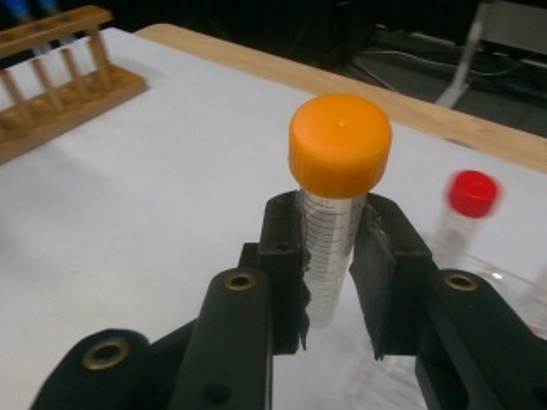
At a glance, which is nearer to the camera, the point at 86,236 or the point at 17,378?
the point at 17,378

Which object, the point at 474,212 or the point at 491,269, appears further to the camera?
the point at 491,269

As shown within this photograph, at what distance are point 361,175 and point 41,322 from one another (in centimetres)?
26.9

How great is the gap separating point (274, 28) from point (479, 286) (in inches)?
63.28

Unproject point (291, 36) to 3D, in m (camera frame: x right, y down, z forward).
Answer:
(0.075, -0.688, 1.511)

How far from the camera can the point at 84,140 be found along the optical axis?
0.391 m

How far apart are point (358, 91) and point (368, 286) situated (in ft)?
1.457

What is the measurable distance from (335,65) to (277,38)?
0.346 metres

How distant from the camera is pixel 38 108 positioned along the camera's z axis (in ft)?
1.333

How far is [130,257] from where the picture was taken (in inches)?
11.33

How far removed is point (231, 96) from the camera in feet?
1.465

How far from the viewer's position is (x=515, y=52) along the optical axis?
1.706 metres

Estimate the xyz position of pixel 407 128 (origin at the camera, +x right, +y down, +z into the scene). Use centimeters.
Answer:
(14.5, -8.2, 39.3)

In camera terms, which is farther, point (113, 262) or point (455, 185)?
point (113, 262)

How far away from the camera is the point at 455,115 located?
44.3cm

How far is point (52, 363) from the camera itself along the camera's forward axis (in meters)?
0.234

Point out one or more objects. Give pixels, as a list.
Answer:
- orange-capped tube (337, 200)

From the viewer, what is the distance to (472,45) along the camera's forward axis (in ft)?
4.696
